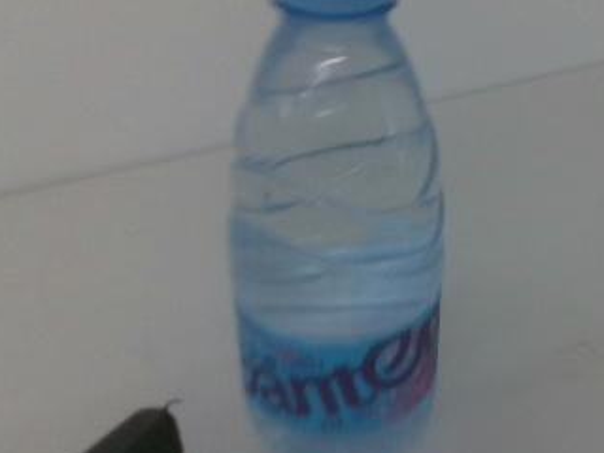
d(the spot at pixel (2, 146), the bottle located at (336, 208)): 10.0 inches
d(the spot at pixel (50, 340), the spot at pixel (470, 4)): 11.6 inches
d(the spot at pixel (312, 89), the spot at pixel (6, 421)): 6.7 inches
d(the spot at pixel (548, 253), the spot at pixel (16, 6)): 10.2 inches
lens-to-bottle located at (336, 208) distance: 9.1 inches
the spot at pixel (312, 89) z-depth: 8.6 inches
